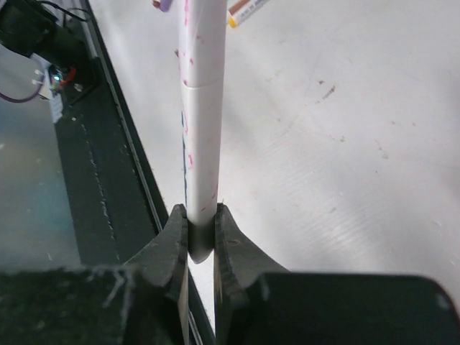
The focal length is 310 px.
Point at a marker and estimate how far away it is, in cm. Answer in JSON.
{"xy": [202, 16], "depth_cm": 7.4}
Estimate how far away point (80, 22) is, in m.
0.582
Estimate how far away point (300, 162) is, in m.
0.327
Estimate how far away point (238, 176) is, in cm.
35.6
